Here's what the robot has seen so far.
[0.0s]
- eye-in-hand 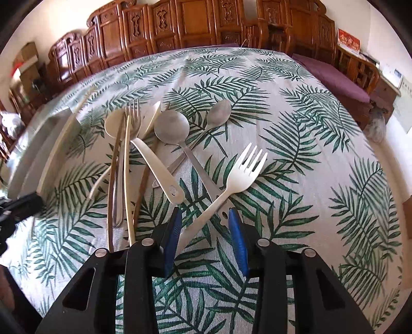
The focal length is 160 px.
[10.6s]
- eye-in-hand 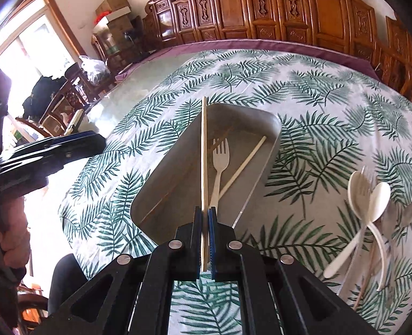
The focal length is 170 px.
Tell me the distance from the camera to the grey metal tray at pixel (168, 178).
22.4 centimeters.
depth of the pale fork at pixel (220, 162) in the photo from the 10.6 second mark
23.8 centimeters.
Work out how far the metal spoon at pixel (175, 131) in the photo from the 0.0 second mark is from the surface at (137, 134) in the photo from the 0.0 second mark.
5.1 centimeters.
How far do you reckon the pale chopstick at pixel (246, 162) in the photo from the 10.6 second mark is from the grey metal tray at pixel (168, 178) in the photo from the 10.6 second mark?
11.1 centimeters.
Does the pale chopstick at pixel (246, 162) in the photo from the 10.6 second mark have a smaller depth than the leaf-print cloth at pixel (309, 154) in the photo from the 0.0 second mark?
Nope.
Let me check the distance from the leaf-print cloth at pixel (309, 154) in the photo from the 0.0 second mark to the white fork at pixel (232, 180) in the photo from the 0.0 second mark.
10.4 centimeters.
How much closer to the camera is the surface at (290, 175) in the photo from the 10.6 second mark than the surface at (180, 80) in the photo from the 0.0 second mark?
7.8 centimeters.
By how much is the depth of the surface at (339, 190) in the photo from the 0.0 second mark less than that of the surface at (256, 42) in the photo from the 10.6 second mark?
68.1 centimeters.
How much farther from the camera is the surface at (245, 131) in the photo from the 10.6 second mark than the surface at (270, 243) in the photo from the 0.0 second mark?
17.9 centimeters.
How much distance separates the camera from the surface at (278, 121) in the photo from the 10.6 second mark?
19.0 centimeters.
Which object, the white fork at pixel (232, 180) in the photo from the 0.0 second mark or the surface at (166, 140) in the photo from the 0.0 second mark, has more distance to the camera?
The surface at (166, 140) in the photo from the 0.0 second mark.
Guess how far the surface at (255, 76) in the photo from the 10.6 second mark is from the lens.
36.3 centimeters.
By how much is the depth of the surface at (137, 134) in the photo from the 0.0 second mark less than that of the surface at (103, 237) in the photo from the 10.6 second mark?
4.2 centimeters.
